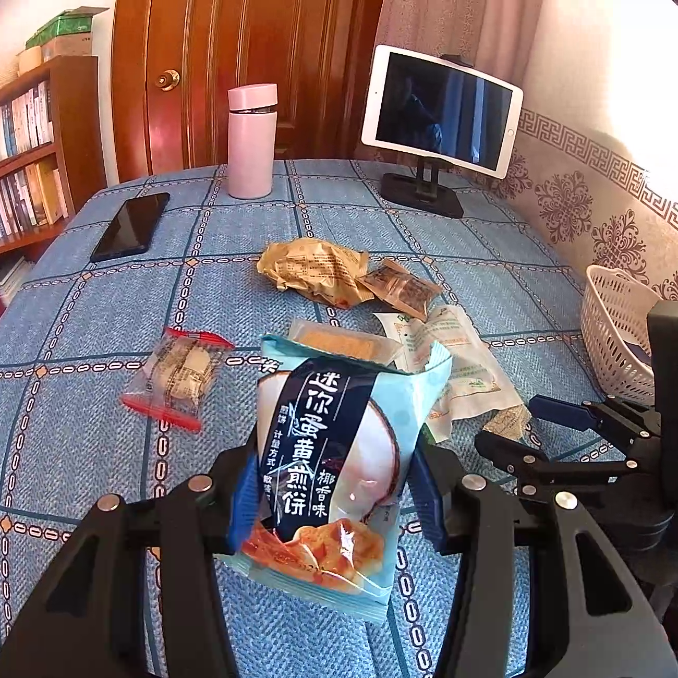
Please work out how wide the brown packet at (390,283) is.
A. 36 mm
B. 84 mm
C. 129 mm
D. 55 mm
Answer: D
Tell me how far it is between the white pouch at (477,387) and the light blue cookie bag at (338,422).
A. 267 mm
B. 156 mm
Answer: B
